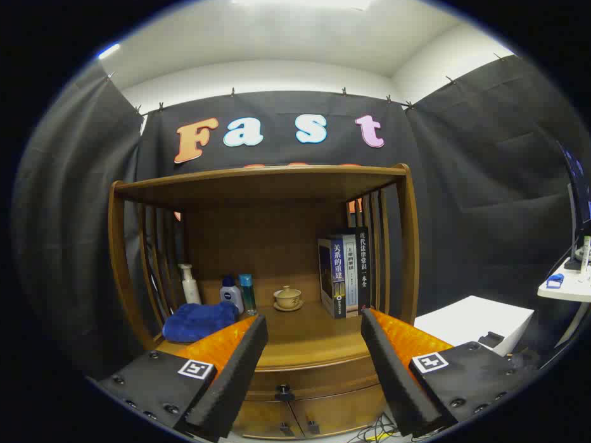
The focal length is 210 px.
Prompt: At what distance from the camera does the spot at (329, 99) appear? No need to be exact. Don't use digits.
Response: one hundred twenty-one centimetres

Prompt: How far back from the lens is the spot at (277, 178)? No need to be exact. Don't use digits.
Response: thirty-six centimetres

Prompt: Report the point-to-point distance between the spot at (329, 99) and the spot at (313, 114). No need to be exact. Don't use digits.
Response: twenty-three centimetres

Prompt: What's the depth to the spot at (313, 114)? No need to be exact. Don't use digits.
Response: one hundred seventeen centimetres

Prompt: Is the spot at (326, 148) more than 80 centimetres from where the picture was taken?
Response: yes

